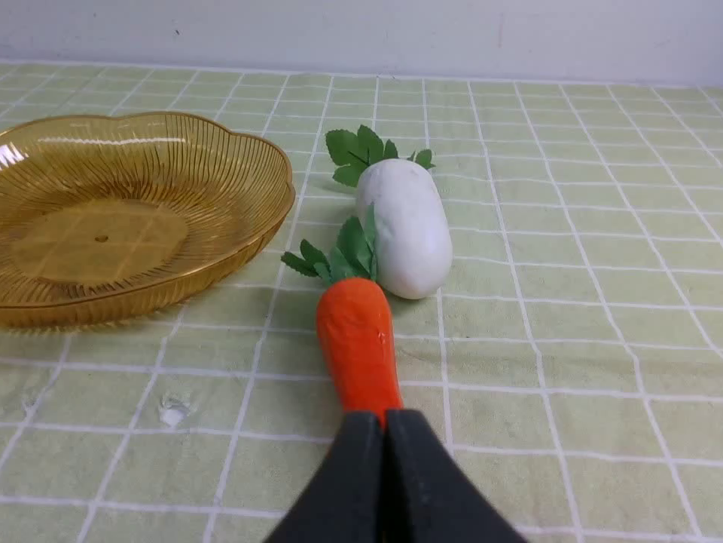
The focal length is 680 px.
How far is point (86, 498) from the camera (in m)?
0.280
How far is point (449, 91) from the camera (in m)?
0.702
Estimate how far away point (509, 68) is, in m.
0.737
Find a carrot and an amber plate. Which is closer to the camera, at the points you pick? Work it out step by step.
Carrot: at (355, 321), depth ≈ 31.7 cm
Amber plate: at (70, 223), depth ≈ 45.7 cm
Depths: 31.7 < 45.7
Closer: carrot
